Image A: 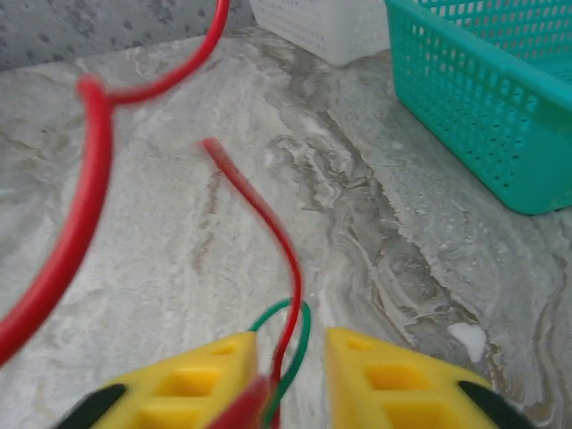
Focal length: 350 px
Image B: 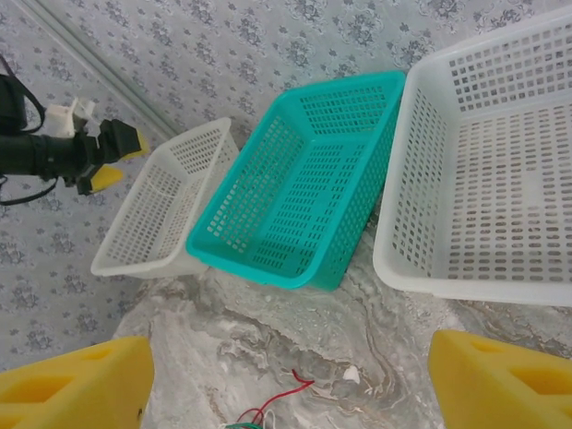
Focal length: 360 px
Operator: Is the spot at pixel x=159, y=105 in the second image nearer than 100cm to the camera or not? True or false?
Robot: True
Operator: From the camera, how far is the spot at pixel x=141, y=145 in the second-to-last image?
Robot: Depth: 32.4cm.
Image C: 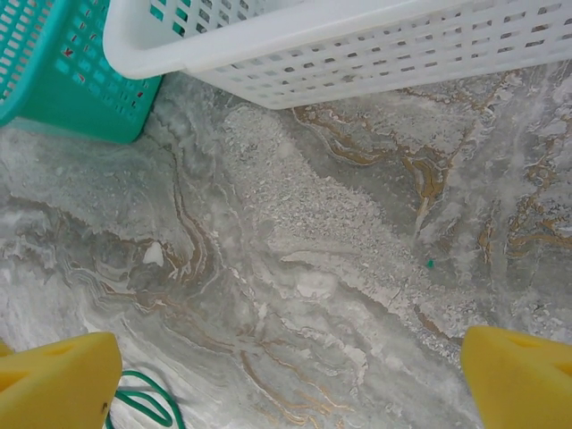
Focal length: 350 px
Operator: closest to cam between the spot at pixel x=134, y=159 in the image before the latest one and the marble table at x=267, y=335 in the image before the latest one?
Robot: Looks like the marble table at x=267, y=335 in the image before the latest one.
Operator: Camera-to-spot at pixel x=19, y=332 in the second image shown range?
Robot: I'd say 65.0cm.
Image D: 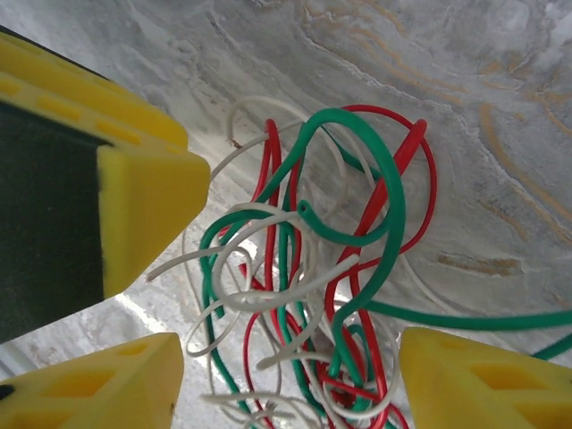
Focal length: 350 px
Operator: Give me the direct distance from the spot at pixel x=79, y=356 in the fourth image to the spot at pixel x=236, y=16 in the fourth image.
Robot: Straight line: 21.0cm.
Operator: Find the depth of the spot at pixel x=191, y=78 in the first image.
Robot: About 41.7cm.
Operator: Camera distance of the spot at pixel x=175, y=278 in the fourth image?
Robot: Close to 16.8cm.
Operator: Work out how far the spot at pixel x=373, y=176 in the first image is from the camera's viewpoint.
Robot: Roughly 28.4cm.
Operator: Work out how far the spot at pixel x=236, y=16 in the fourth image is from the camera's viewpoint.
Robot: It's roughly 13.6cm from the lens.
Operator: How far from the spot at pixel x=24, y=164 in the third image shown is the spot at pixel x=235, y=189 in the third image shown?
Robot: Around 30.5cm, point to point.
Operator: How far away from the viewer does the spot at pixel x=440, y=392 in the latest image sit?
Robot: About 7.0cm from the camera.
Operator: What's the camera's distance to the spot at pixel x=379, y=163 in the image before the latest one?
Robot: 20.2cm or so.
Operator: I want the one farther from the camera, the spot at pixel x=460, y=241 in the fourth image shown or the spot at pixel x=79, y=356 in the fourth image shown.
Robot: The spot at pixel x=79, y=356 in the fourth image shown is further away.
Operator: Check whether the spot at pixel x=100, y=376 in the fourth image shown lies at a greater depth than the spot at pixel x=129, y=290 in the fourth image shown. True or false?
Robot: False
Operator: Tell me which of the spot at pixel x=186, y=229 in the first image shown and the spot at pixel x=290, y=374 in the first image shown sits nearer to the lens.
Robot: the spot at pixel x=290, y=374 in the first image shown
